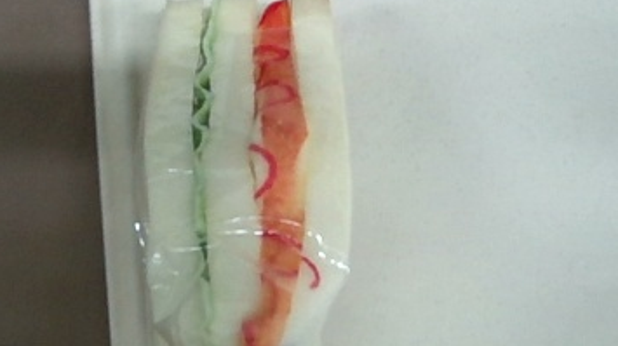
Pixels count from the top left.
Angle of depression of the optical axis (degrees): 76
